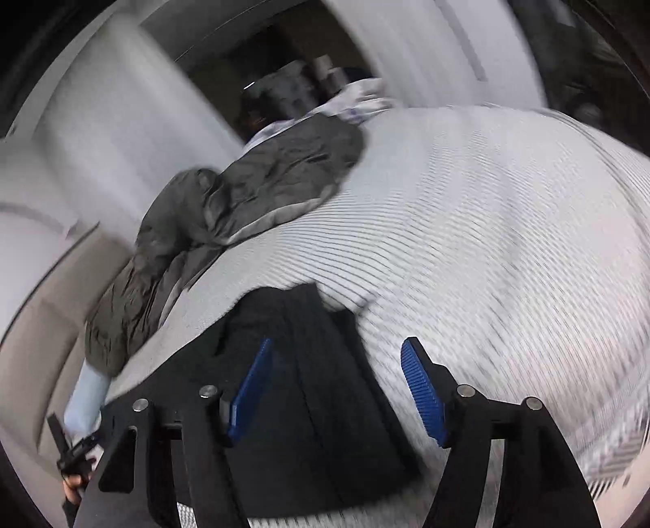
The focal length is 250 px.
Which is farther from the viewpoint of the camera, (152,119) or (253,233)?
(152,119)

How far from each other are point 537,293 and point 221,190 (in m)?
0.99

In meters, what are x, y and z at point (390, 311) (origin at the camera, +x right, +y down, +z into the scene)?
(0.055, 0.034, 0.241)

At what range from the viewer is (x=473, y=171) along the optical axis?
0.31 m

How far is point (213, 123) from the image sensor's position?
4.819ft

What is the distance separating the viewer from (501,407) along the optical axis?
0.06 meters

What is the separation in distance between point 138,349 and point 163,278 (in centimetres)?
32.2

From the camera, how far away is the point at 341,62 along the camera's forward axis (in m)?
2.49

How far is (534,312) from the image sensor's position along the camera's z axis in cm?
14.8

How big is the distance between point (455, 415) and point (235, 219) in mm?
821

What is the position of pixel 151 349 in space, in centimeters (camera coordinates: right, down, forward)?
(-60.8, 23.7, 63.9)

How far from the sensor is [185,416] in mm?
58

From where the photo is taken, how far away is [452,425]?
0.06 meters

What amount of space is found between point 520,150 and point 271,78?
13.291 ft

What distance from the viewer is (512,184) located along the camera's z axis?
243 mm

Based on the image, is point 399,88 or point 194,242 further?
point 399,88

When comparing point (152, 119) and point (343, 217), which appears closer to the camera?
point (343, 217)

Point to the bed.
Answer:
[507,227]
